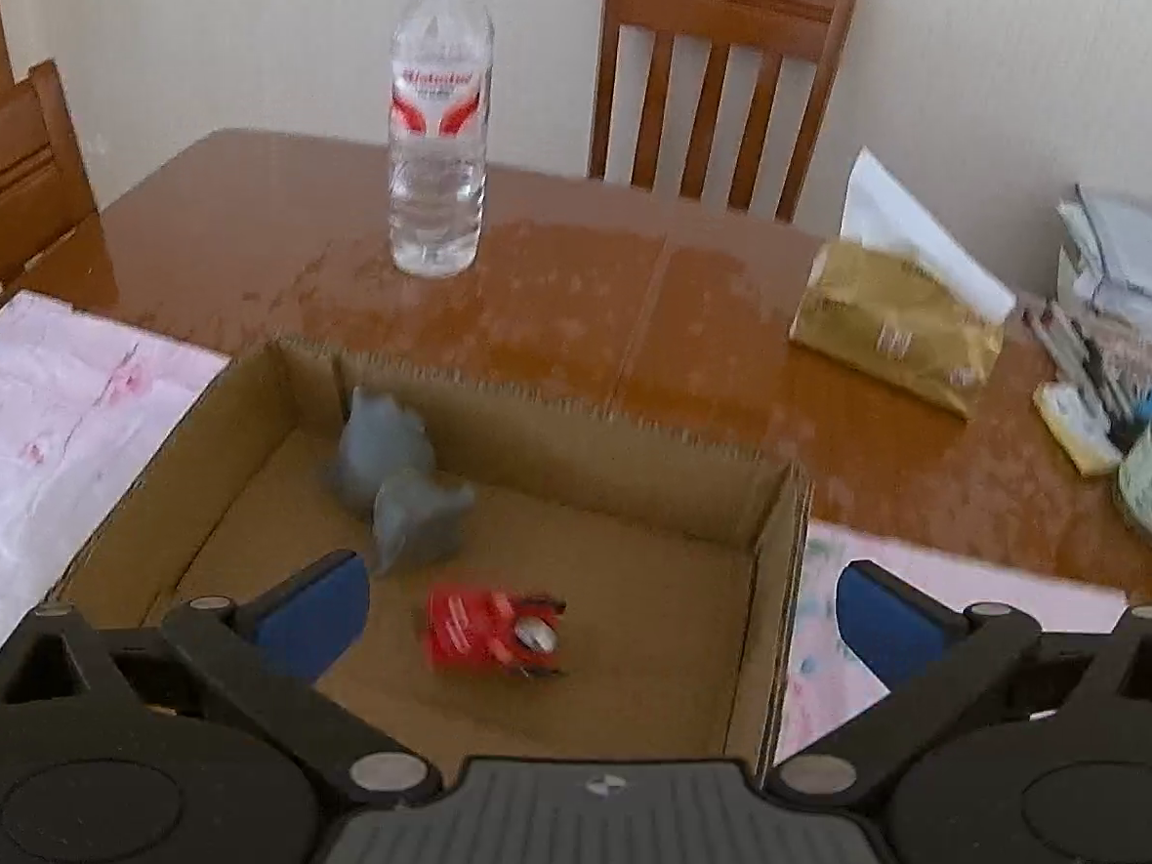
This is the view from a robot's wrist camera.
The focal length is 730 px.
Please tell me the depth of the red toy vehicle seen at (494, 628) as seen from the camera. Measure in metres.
0.238

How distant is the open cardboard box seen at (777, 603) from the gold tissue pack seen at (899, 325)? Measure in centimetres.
23.4

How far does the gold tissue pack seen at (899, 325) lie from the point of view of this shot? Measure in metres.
0.413

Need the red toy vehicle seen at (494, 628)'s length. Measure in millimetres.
47

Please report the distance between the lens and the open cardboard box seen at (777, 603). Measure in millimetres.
247

